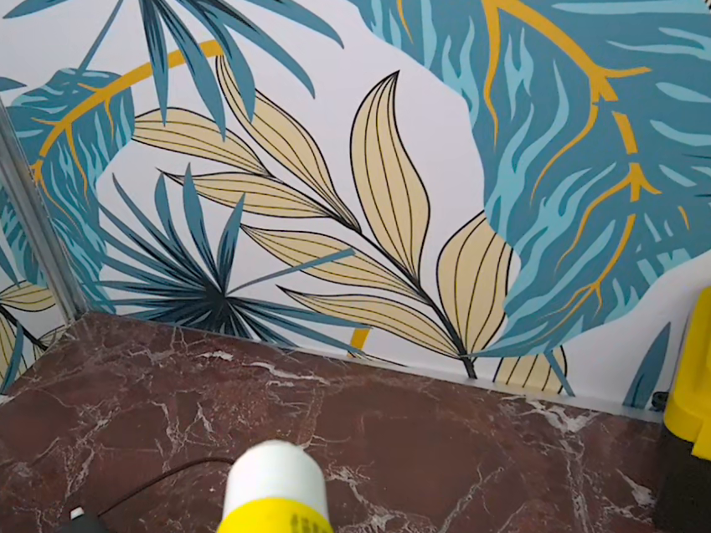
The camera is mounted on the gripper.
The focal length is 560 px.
What distance is the uncapped yellow glue stick located at [277, 525] from the camera at? I need it in cm. Number only. -> 10.2
How far into the scene is pixel [146, 269], counting from the camera? I need it in cm. Number only. -> 83.5
the depth at pixel [38, 239]? I need it in cm. Number only. -> 84.8
Less than 200 cm between the lens and pixel [48, 229]? Reply YES or NO. -> YES
How far from pixel [202, 453] is the uncapped yellow glue stick located at [277, 525]? I need it in cm. Number only. -> 58.9
